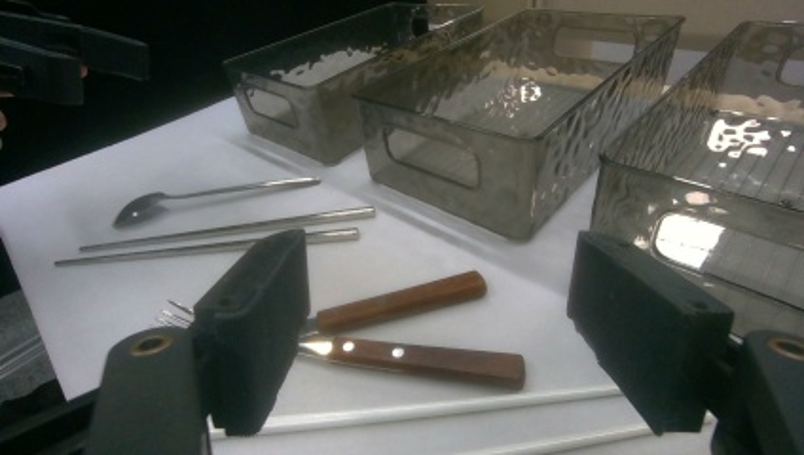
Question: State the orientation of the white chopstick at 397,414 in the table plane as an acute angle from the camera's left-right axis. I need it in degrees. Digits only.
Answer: 3

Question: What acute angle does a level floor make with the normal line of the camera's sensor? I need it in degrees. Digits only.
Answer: 39

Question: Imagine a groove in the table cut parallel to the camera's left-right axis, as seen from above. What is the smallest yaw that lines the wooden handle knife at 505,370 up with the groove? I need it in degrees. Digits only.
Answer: 12

